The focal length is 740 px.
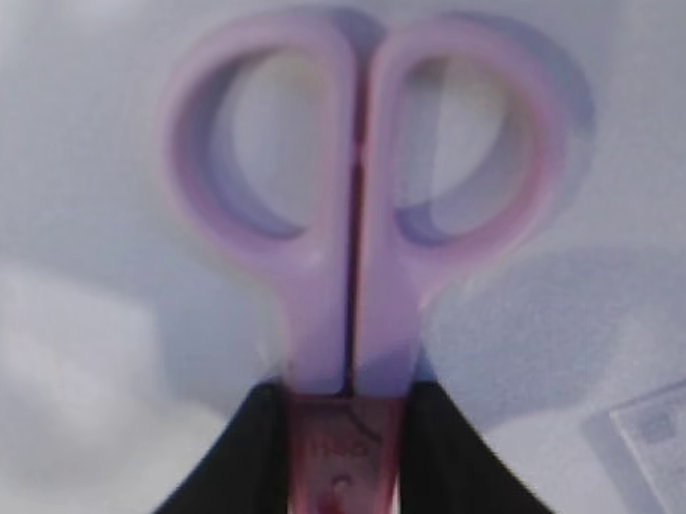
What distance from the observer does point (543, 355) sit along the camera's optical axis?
0.375 feet

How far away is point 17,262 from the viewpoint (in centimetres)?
11.0

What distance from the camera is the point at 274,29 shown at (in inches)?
3.61

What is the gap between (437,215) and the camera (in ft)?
0.335

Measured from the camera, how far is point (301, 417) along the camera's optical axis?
110 millimetres

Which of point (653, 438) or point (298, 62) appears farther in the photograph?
point (653, 438)

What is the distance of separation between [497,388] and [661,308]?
0.027 meters

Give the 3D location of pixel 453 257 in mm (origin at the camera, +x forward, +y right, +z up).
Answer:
(103, 15, 0)

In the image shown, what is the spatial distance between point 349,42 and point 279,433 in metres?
0.054

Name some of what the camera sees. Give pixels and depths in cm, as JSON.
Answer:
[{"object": "pink scissors", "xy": [352, 295], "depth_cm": 10.7}]

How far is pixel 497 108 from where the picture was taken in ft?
0.315

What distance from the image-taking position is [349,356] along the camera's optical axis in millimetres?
110

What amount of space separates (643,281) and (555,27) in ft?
0.130

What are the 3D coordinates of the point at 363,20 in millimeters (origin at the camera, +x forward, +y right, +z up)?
(93, 3, 30)

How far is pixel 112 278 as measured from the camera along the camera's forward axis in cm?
11.1

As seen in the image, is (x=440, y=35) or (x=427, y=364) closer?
(x=440, y=35)

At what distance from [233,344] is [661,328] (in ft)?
0.213
